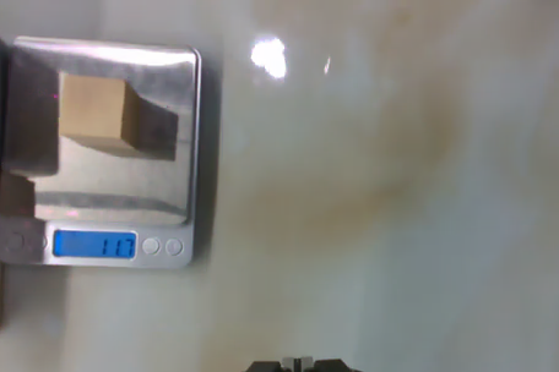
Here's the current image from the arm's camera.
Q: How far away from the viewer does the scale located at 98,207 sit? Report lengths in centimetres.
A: 30.4 centimetres from the camera.
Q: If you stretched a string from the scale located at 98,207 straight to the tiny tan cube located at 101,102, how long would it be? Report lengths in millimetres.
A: Somewhere around 62 millimetres.
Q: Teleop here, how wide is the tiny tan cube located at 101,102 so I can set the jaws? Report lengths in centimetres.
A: About 3.7 centimetres.
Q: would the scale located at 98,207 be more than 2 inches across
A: yes
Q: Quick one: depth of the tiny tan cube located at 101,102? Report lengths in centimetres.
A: 27.2 centimetres or so.
